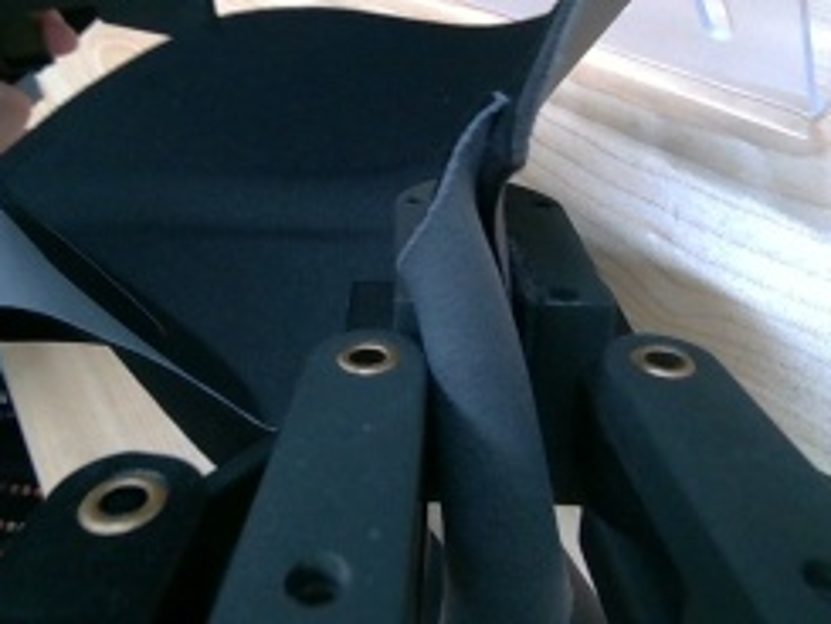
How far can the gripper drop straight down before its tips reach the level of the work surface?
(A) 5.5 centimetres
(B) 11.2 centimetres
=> (B) 11.2 centimetres
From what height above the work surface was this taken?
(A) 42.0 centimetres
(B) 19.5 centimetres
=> (B) 19.5 centimetres
